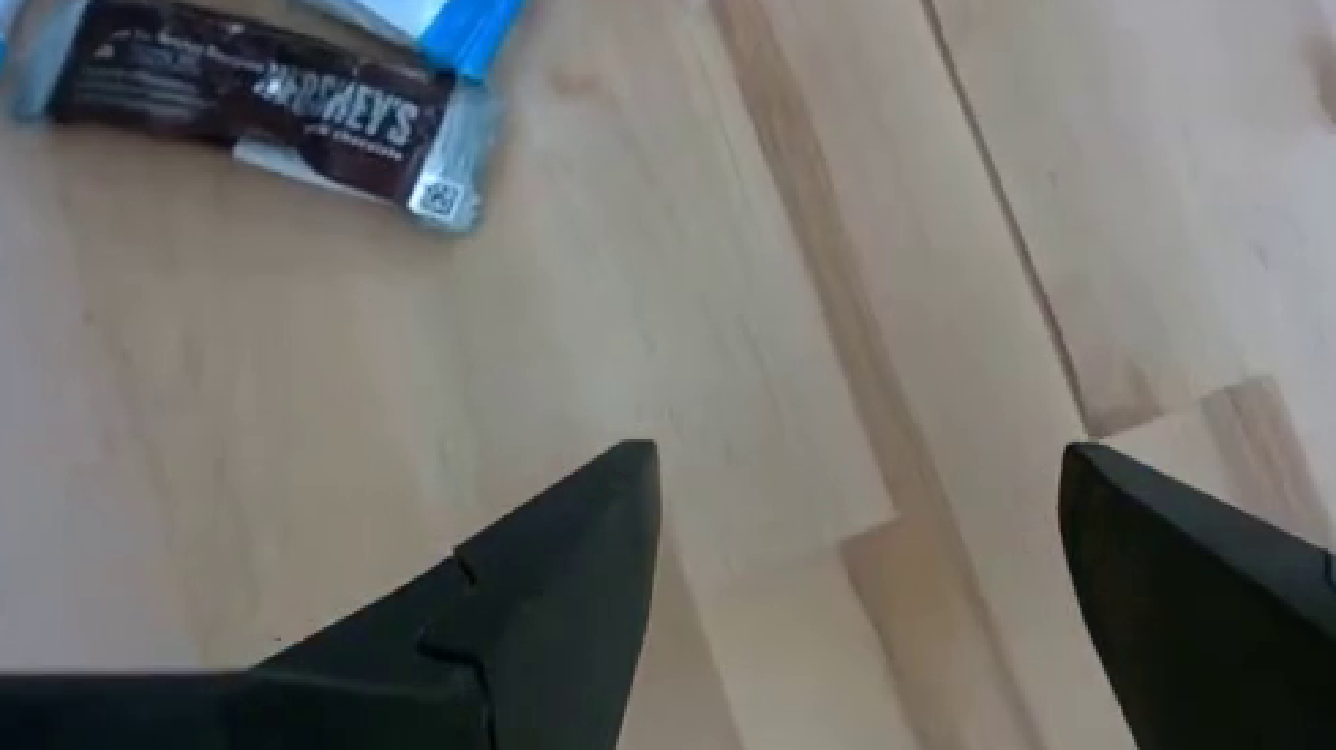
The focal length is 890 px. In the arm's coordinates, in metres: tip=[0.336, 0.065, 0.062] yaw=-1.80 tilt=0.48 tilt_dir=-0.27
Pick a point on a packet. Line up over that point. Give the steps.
Packet: pixel (164, 69)
Where the gripper would land: (845, 474)
Offset right in the picture ≈ -0.128 m
Offset up in the picture ≈ 0.076 m
Picture right, in the arm's axes = (cos(yaw), sin(yaw)) = (cos(-1.80), sin(-1.80)) = (-0.227, -0.974)
Picture up, in the arm's axes = (-sin(yaw), cos(yaw)) = (0.974, -0.227)
Move = offset right · picture right + offset up · picture up = -0.128 · (-0.227, -0.974) + 0.076 · (0.974, -0.227) = (0.103, 0.107) m
Goal = tip + move = (0.336, 0.065) + (0.103, 0.107) = (0.439, 0.172) m
Distance to move = √(0.103² + 0.107²) = 0.149 m
Lined up before the move (within 0.02 m)? 0.149 ≥ 0.02, so no
